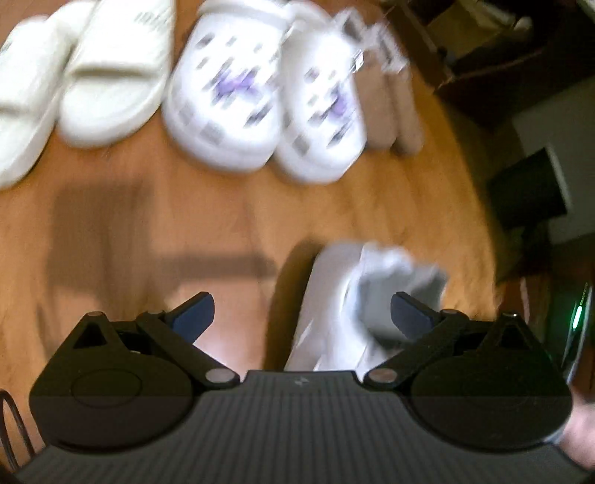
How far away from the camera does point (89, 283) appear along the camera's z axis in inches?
6.17

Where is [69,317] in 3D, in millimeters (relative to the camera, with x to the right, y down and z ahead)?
(-166, 54, 140)

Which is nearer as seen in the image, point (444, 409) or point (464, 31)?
point (444, 409)

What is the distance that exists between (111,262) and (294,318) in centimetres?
16.6

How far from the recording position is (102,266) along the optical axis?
0.165 metres

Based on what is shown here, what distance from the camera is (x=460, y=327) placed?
3.15 inches

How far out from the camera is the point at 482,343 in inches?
2.64

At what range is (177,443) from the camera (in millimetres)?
38

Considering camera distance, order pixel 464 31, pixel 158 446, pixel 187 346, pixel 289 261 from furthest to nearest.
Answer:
pixel 464 31 → pixel 289 261 → pixel 187 346 → pixel 158 446

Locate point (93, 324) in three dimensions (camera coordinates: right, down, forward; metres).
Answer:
(-0.075, 0.030, 0.075)

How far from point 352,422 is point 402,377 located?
0.068 ft

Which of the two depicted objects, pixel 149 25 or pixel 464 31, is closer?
pixel 149 25

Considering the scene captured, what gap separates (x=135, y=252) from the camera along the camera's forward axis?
0.183 m

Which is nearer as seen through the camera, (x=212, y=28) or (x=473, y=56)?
(x=212, y=28)

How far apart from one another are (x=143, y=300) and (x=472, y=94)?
977 mm

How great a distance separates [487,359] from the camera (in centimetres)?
5.8

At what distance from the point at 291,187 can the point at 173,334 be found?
23.0 cm

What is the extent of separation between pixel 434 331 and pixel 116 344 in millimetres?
101

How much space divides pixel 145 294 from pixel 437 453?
0.664 ft

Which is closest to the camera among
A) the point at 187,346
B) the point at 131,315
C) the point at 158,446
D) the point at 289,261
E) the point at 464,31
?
the point at 158,446

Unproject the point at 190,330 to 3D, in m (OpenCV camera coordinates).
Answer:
(-0.048, 0.039, 0.109)

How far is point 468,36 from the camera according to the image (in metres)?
0.558

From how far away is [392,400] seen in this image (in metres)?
0.052
